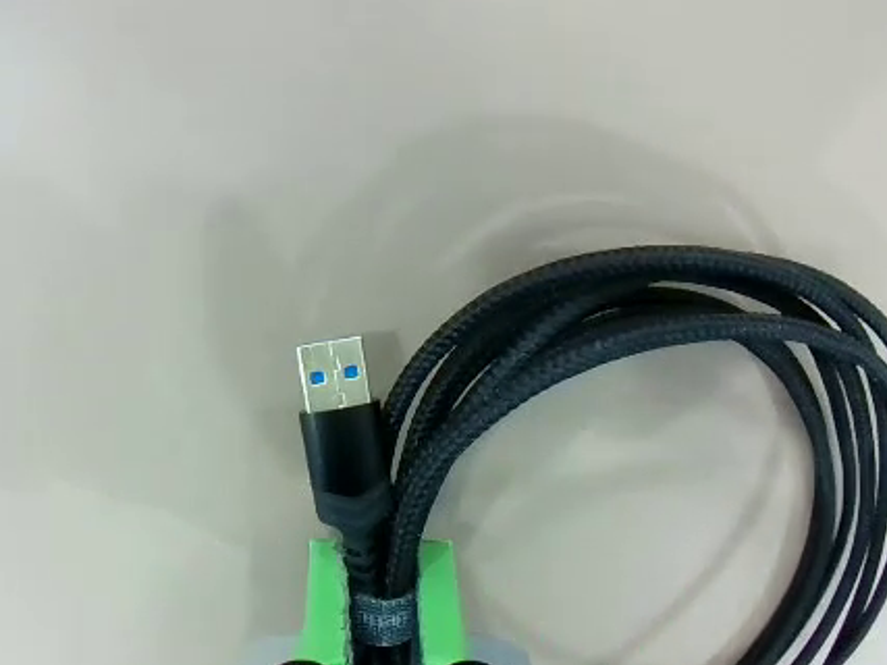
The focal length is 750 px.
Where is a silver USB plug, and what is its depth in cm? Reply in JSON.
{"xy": [339, 381], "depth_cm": 12.7}
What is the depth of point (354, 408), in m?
0.13
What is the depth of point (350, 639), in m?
0.13
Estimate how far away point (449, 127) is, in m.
0.13
